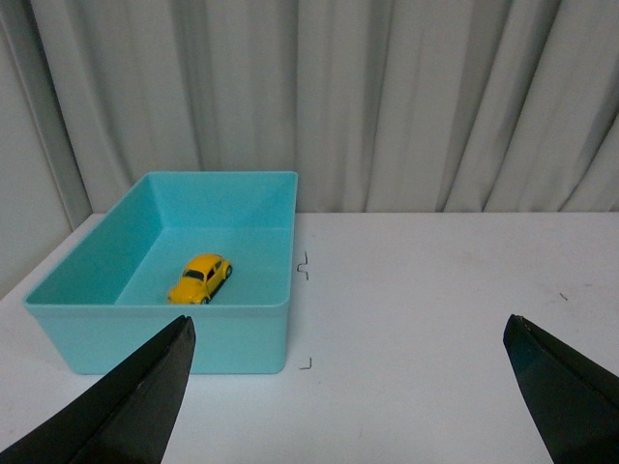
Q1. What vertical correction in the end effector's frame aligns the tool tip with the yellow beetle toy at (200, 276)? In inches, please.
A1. down by 7.9 in

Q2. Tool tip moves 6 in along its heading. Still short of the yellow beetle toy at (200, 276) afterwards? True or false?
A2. true

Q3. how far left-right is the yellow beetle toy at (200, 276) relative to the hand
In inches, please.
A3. left by 5.4 in

